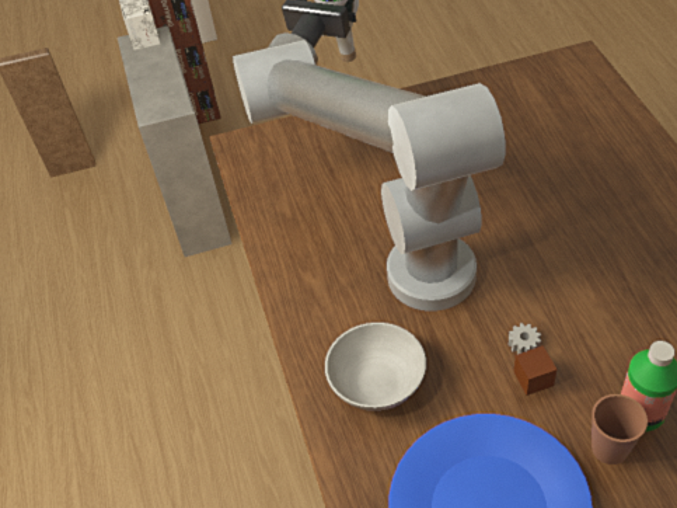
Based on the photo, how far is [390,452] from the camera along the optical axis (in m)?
1.181

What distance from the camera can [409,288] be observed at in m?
1.319

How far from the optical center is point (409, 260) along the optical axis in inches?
51.52

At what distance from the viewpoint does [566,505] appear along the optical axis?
43.03 inches

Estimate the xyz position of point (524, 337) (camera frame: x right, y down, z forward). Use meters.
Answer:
(0.278, 0.124, 1.278)

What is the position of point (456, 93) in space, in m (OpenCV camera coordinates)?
(0.143, -0.195, 1.054)

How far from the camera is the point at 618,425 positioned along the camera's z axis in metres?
1.147

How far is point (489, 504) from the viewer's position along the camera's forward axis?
3.653ft

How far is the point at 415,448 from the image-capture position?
116.0 centimetres

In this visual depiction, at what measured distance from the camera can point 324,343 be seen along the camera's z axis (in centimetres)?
131.1

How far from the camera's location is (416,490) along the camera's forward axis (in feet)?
3.707

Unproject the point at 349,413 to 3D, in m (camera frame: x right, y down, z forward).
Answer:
(0.016, 0.225, 1.228)
